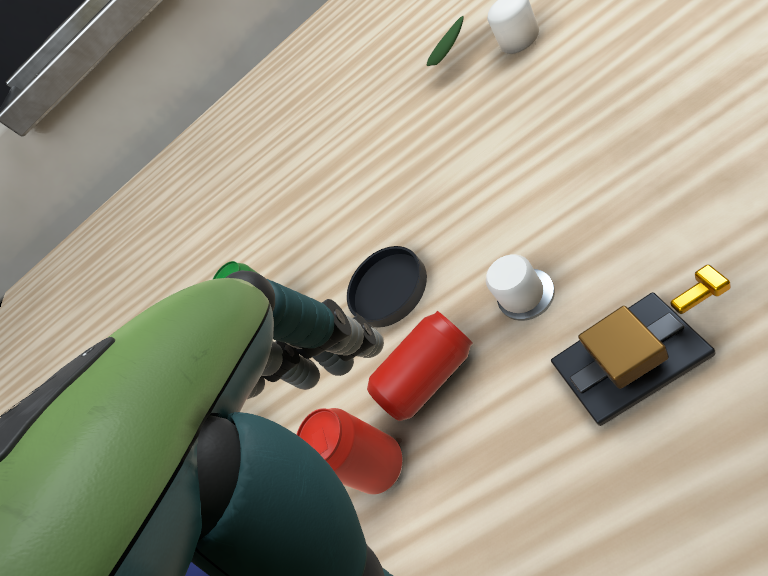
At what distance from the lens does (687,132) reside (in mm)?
570

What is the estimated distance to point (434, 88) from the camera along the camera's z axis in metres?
0.89

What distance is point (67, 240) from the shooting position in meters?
1.57

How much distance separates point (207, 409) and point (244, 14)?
1.66 m

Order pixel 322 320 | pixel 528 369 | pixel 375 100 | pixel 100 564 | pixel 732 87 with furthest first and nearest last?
1. pixel 375 100
2. pixel 732 87
3. pixel 528 369
4. pixel 322 320
5. pixel 100 564

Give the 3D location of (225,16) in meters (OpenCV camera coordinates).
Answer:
(-0.466, -0.798, 1.470)

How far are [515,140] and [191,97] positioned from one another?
1.24m

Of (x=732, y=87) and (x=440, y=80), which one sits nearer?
(x=732, y=87)

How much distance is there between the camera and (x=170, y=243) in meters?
1.16

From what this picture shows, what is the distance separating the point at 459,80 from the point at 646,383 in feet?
2.01

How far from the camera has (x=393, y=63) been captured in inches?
39.95

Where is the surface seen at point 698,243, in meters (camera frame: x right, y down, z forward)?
(0.315, -0.045, 0.500)

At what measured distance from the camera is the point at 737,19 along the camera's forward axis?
0.61m

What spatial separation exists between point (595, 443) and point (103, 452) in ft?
1.53

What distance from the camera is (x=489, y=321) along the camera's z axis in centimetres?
58.6

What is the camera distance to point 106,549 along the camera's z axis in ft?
0.22

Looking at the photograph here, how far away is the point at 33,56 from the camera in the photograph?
151.7 centimetres

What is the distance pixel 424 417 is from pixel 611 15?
2.107ft

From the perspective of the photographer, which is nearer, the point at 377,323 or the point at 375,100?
the point at 377,323

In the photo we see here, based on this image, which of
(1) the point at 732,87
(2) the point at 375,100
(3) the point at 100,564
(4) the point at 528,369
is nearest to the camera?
(3) the point at 100,564

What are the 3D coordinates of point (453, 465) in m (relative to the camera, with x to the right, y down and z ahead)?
(0.073, 0.185, 0.522)

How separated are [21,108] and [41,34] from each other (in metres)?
1.27

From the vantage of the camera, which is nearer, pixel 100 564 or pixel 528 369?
pixel 100 564
